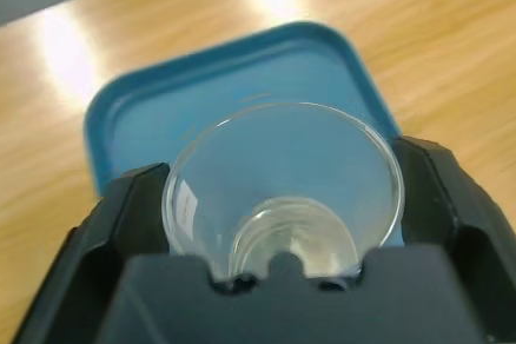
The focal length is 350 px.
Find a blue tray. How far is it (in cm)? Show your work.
Location: (149, 112)
Opposite edges: (85, 128), (369, 76)
Apparent span = √((369 − 85)² + (128 − 76)²) = 289 px
Physical span ≈ 17.3 cm
Distance from the camera = focal length × physical span / apparent span = 350 × 17.3 / 289 = 21.0 cm
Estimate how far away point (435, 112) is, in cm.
21.7
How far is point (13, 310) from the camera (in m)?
0.181
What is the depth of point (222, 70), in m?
0.227
